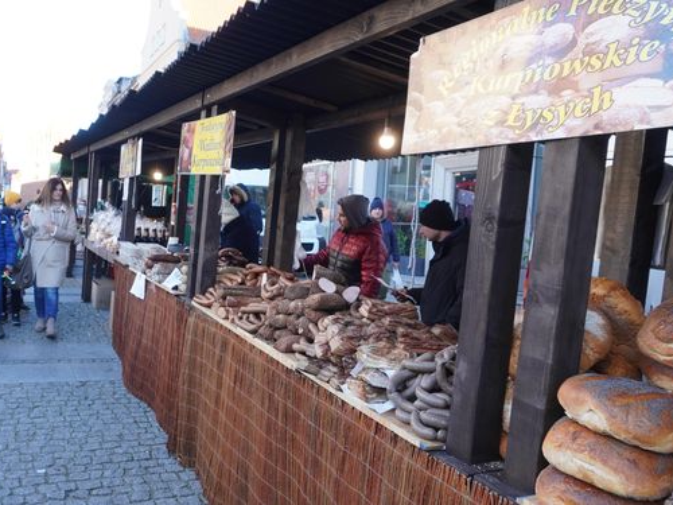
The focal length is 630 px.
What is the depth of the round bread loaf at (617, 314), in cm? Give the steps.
Opposite edges: (592, 277), (636, 334)
Physical span ≈ 26.2 cm
Span in pixels = √((636 - 592)² + (334 - 277)²) = 72 px
Distance = focal length × physical span / span in pixels = 630 × 26.2 / 72 = 229.2 cm
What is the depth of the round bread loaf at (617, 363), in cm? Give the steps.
Opposite edges: (592, 369), (640, 369)
Physical span ≈ 16.4 cm
Span in pixels = 640 - 592 = 48 px
Distance = focal length × physical span / span in pixels = 630 × 16.4 / 48 = 215.2 cm
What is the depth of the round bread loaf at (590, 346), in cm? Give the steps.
Opposite edges: (512, 343), (612, 342)
Physical span ≈ 33.3 cm
Span in pixels = √((612 - 512)² + (343 - 342)²) = 100 px
Distance = focal length × physical span / span in pixels = 630 × 33.3 / 100 = 209.8 cm
